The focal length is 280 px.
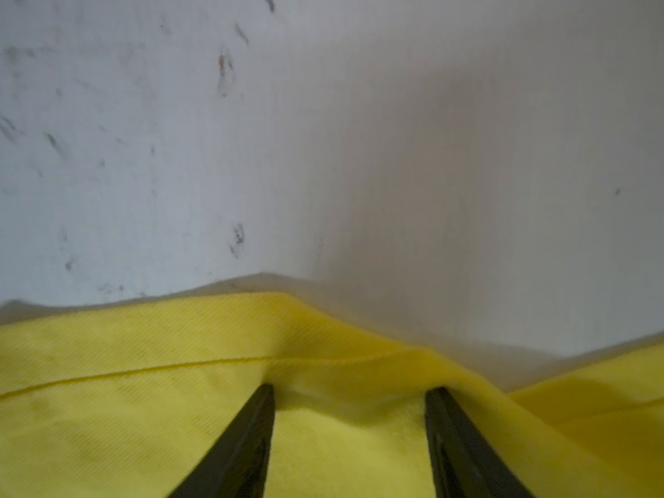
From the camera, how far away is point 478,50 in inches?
2.95

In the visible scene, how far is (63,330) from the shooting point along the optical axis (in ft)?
0.33

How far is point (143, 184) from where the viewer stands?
90 millimetres

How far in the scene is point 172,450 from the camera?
0.10 meters

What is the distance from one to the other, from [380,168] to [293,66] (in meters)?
0.04

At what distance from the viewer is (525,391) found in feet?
0.31

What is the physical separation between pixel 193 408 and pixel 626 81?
6.47 inches

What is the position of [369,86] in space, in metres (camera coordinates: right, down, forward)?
(0.011, -0.044, 0.079)

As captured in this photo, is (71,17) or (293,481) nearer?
(71,17)

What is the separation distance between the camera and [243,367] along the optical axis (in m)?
0.10

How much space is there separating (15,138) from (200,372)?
0.09 m

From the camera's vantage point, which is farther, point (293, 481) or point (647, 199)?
point (293, 481)

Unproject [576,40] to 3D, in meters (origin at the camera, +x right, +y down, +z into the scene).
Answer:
(0.068, -0.054, 0.072)

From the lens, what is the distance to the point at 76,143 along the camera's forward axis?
0.09 meters

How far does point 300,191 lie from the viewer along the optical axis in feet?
0.28

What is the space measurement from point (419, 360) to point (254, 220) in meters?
0.07

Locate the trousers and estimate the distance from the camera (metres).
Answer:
[113, 409], 0.104 metres
